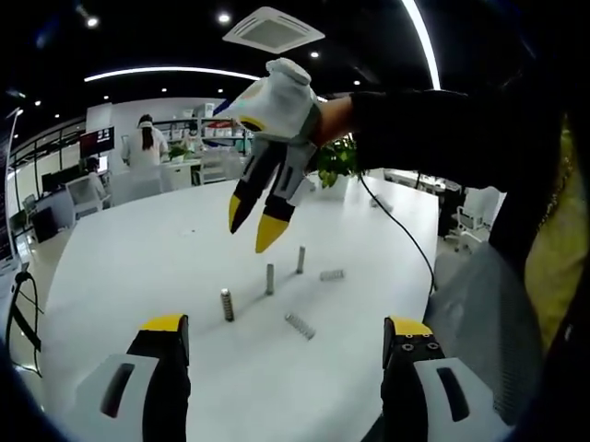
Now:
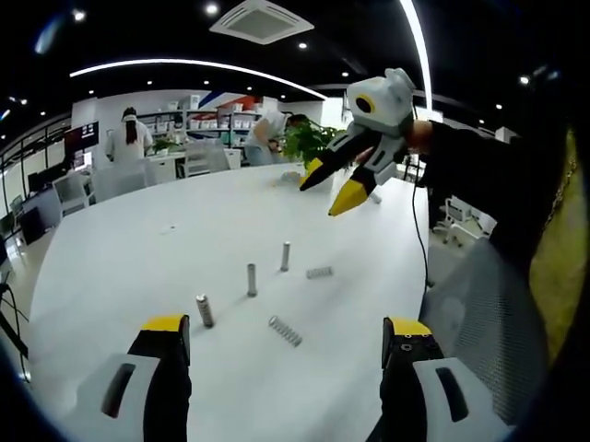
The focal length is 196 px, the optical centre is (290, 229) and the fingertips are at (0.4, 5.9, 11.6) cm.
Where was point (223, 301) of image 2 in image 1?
[243, 298]
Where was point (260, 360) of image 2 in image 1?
[276, 352]
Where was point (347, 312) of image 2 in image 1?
[356, 311]
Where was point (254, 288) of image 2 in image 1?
[272, 287]
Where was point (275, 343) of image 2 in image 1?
[290, 337]
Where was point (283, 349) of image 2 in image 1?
[298, 343]
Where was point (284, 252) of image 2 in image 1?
[300, 255]
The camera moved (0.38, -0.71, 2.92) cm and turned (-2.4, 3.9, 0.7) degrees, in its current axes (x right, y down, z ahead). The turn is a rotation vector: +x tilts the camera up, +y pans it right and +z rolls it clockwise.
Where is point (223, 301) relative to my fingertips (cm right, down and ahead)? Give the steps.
Match in image 1: (243, 298)
Lens distortion: too large to triangulate
Estimated depth ≈ 27.7 cm
Right of the camera ≈ -10.4 cm
Down from the camera ≈ 11.2 cm
Offset = (right, down, depth) − fingertips = (-10.4, 11.2, 27.7) − (0.4, 5.9, 11.6) = (-10.8, 5.3, 16.1) cm
If I closed now, would that point be between the fingertips? no
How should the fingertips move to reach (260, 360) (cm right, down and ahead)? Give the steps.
Match in image 1: (276, 352)
Lens distortion: too large to triangulate
Estimated depth ≈ 19.6 cm
Right of the camera ≈ -3.7 cm
Down from the camera ≈ 15.8 cm
Offset = (right, down, depth) − fingertips = (-3.7, 15.8, 19.6) − (0.4, 5.9, 11.6) = (-4.1, 9.9, 8.0) cm
If I closed now, would that point be between the fingertips? no
